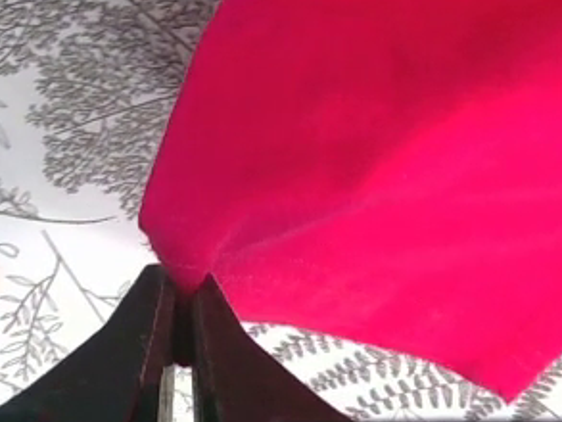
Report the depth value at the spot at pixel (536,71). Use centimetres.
21.4 centimetres
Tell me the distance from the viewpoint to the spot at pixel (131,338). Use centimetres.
10.4 centimetres
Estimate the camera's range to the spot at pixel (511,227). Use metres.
0.239 metres
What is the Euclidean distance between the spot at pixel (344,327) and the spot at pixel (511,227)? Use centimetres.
6.0 centimetres
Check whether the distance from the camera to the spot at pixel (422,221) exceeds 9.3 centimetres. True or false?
True
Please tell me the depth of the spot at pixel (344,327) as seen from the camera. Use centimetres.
25.0 centimetres
